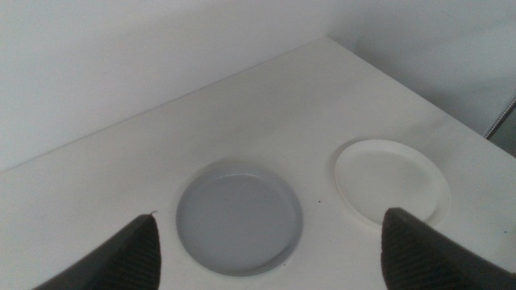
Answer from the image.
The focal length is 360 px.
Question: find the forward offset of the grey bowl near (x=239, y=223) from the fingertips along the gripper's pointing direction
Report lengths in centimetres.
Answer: Roughly 36.7 cm ahead of the tips.

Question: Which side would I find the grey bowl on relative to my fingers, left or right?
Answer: I'd say left.

